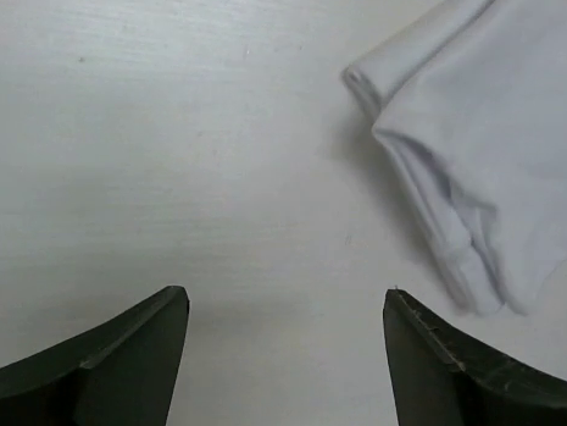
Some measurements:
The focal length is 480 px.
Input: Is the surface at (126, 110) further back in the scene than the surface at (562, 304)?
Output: No.
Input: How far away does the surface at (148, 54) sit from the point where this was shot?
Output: Around 24.3 cm.
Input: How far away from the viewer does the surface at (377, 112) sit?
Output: Around 28.5 cm.
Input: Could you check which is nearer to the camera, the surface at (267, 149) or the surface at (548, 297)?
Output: The surface at (267, 149).
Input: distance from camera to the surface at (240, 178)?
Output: Around 26.7 cm.
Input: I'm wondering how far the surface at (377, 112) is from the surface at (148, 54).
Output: Around 13.1 cm.
